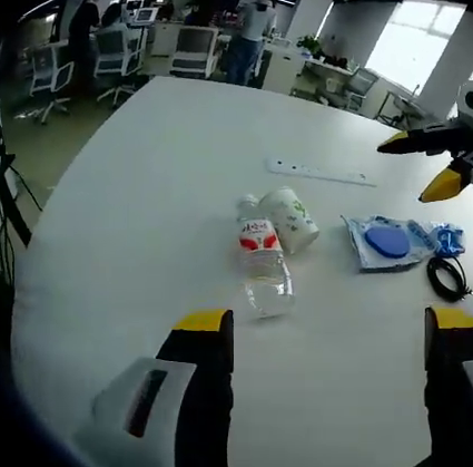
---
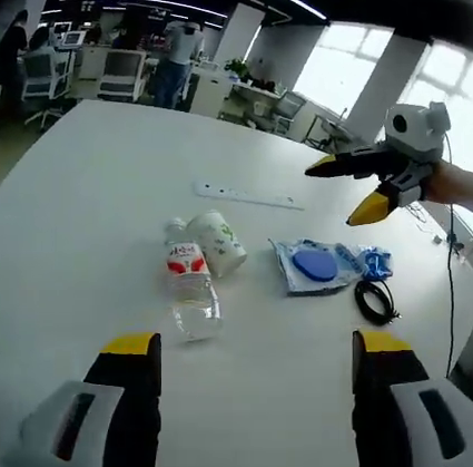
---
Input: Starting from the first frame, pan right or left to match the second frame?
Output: Right
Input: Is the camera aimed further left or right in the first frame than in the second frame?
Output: Left
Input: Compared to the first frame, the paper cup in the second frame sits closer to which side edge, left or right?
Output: Left
